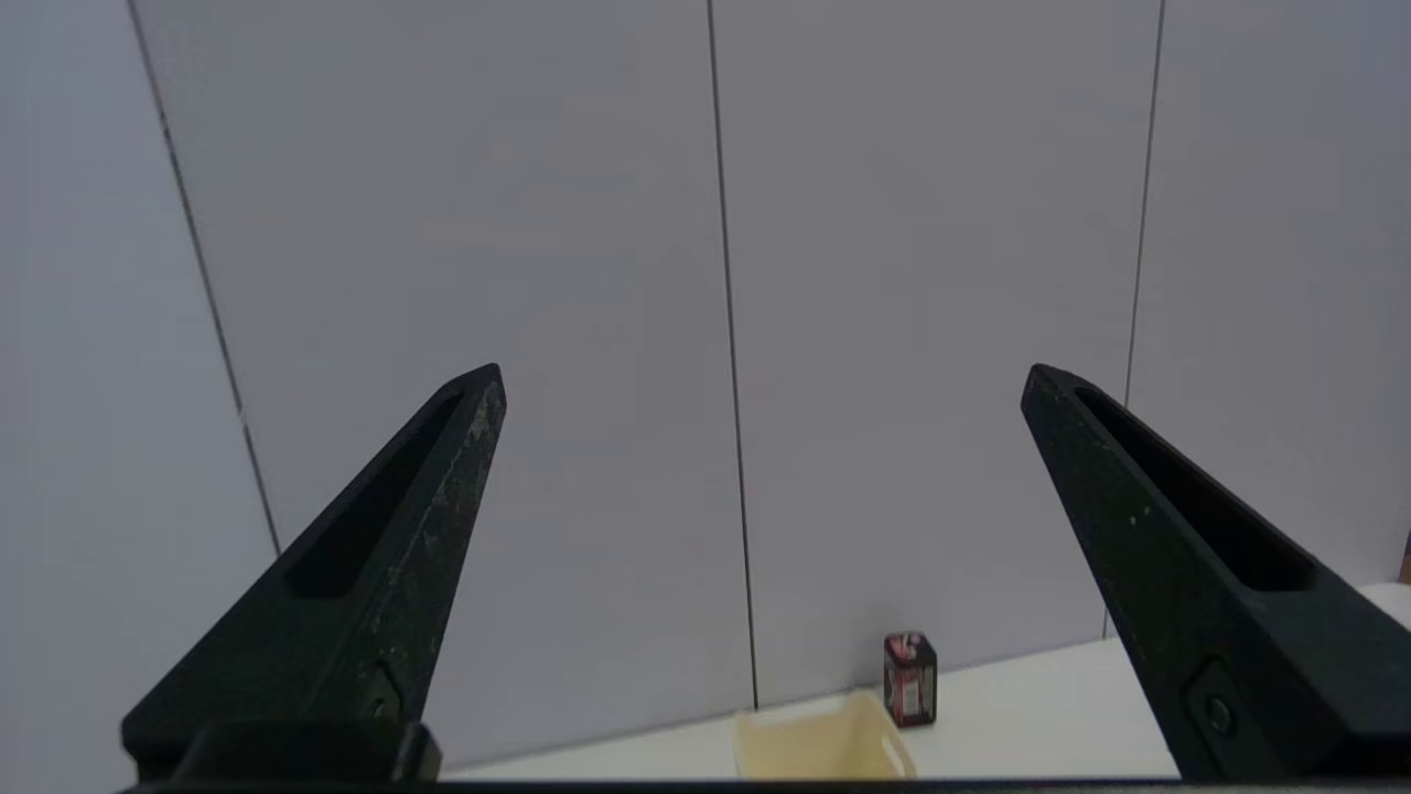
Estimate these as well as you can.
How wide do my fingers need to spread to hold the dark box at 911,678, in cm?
4.9 cm

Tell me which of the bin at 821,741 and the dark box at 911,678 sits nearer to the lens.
the bin

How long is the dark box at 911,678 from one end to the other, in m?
0.088 m

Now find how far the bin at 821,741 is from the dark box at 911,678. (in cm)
13.9 cm

